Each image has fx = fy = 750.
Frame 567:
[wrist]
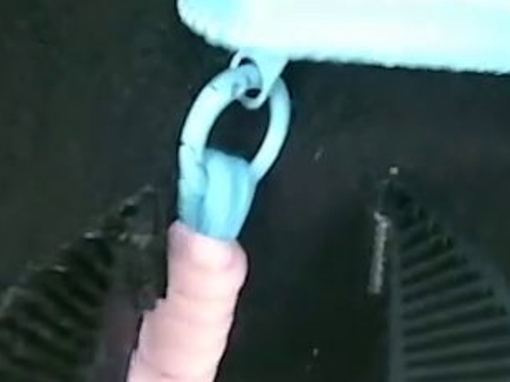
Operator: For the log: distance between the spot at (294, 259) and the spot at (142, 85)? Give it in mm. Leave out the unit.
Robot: 45
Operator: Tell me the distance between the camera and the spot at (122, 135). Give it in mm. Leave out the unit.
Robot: 133
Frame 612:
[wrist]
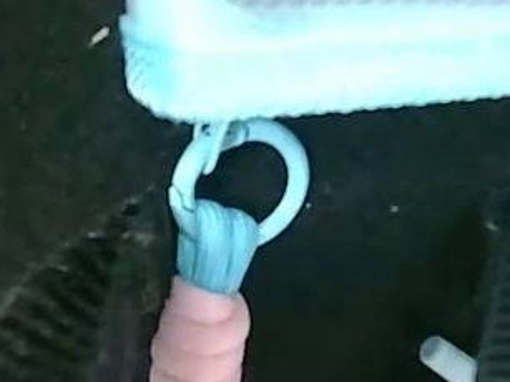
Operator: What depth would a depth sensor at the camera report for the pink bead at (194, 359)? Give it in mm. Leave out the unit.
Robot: 129
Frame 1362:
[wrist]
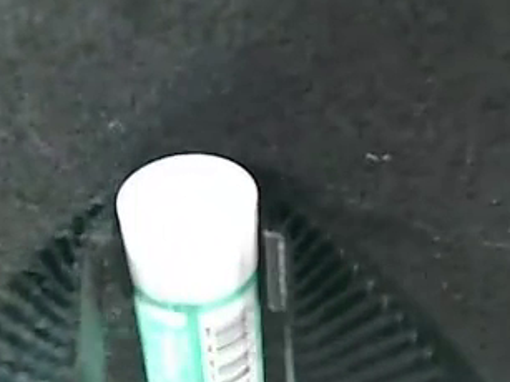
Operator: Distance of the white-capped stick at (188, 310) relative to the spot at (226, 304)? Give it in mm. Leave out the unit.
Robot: 6
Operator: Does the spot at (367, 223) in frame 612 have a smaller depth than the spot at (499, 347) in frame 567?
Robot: no
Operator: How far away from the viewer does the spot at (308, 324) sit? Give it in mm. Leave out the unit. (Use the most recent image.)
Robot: 104
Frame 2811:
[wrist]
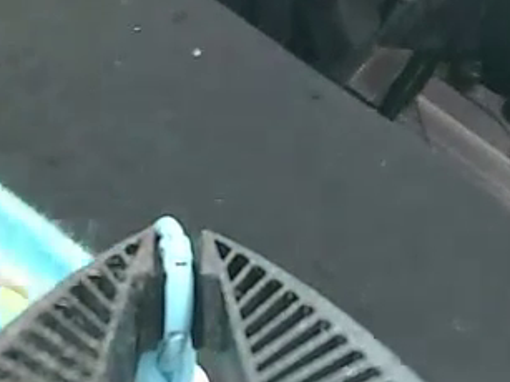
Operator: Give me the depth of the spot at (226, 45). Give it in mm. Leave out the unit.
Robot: 469
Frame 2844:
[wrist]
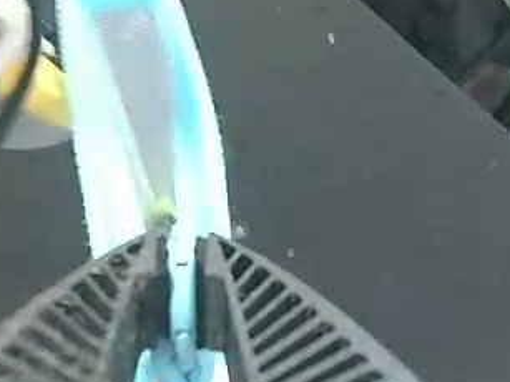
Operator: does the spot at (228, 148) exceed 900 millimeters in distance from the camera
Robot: no
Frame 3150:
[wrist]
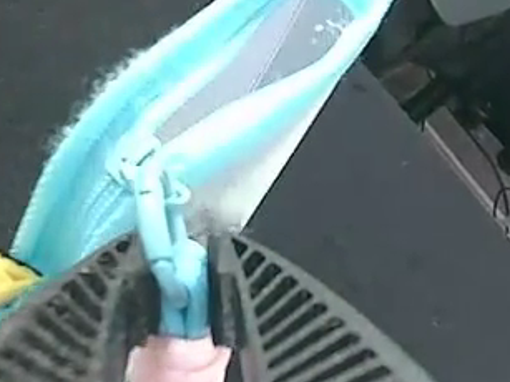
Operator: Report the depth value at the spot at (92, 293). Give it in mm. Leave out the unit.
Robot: 115
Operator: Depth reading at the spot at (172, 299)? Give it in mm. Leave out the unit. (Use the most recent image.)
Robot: 132
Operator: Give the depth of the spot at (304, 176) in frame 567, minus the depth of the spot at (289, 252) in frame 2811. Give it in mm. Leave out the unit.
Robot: -256
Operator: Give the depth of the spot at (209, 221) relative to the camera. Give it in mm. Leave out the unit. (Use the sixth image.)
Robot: 153
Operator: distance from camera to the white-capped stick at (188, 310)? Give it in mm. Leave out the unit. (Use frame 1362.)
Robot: 125
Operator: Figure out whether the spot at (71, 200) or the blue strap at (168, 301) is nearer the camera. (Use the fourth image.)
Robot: blue strap at (168, 301)
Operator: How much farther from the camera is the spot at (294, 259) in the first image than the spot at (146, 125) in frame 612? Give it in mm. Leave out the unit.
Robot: 23
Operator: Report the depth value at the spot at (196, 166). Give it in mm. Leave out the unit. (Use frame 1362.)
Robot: 125
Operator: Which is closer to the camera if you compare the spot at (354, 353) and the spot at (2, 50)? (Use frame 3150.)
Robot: spot at (354, 353)
